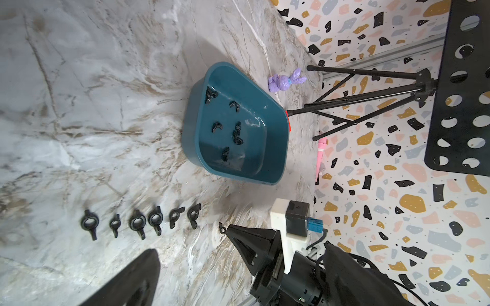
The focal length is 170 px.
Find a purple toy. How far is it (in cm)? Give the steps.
Location: (279, 82)
Opposite edges: (268, 85), (300, 77)
Size in pixels = √((300 − 268)² + (85 − 77)²) = 33 px
Physical size ≈ 7.8 cm
Depth = focal length × physical size / size in pixels = 170 × 7.8 / 33 = 40.2 cm
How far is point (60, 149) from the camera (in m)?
0.182
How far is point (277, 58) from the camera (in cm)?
47.4
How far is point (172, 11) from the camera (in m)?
0.263
